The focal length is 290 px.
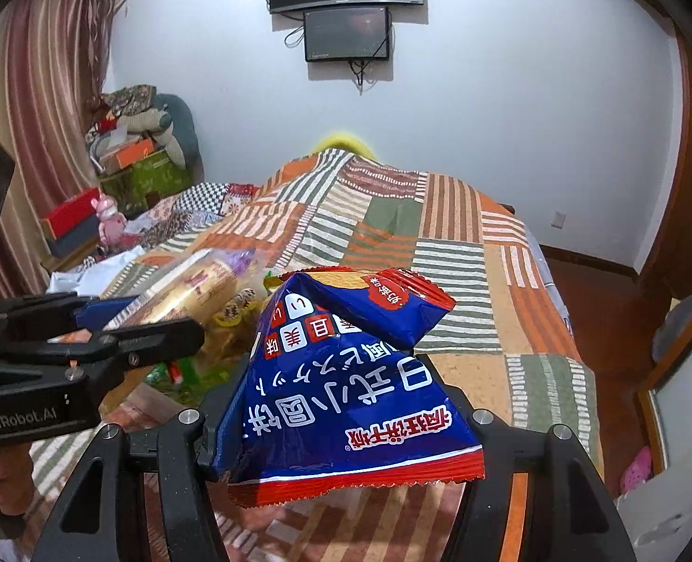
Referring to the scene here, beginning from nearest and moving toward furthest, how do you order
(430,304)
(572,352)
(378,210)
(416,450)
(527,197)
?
(416,450) → (430,304) → (572,352) → (378,210) → (527,197)

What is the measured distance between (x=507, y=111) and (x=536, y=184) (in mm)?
430

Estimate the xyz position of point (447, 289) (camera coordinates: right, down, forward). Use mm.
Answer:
(145, 12, 395)

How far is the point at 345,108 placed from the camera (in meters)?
1.261

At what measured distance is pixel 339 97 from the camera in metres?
1.230

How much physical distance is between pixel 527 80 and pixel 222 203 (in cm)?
150.2

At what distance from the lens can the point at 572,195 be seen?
1.217 m

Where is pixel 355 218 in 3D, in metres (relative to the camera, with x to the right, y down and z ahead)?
(0.018, -0.118, 0.539)

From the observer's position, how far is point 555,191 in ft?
4.066

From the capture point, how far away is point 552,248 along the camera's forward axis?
143.0 centimetres

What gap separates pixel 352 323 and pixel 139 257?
0.458 metres

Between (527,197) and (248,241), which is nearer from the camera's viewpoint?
(248,241)

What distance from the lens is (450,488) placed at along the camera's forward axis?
0.147 meters

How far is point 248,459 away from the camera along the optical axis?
72 millimetres

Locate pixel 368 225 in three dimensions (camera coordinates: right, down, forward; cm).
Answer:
(4.3, -10.4, 53.8)

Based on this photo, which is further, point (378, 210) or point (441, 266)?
point (378, 210)

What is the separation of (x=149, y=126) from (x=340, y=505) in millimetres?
1850

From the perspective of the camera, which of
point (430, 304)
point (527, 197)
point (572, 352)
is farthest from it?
point (527, 197)

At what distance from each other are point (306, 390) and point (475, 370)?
0.691 ft

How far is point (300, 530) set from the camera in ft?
0.434

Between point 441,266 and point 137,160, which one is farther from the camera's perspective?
point 137,160

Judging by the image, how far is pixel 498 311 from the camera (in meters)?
0.334

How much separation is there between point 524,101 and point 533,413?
148.5 cm
